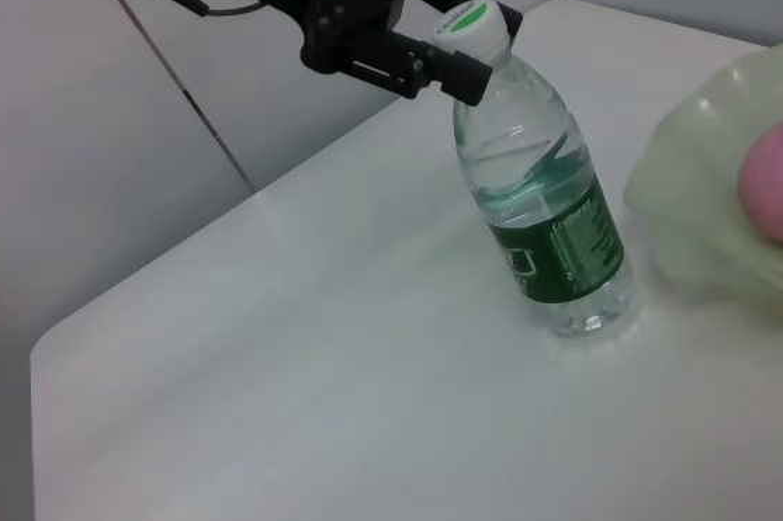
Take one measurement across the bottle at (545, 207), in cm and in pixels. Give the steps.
Physical size: about 18.0 cm
Opposite edges: (457, 8), (600, 329)
Size in the image = sqrt((600 - 457)^2 + (329 - 8)^2) = 351 px
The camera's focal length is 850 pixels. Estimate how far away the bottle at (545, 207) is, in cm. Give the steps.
Depth = focal length * physical size / size in the image = 850 * 18.0 / 351 = 43.6 cm
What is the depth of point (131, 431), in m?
0.598
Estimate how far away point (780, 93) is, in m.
0.490
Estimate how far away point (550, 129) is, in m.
0.397
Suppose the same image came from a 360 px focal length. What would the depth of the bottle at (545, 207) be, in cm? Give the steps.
Depth = focal length * physical size / size in the image = 360 * 18.0 / 351 = 18.5 cm
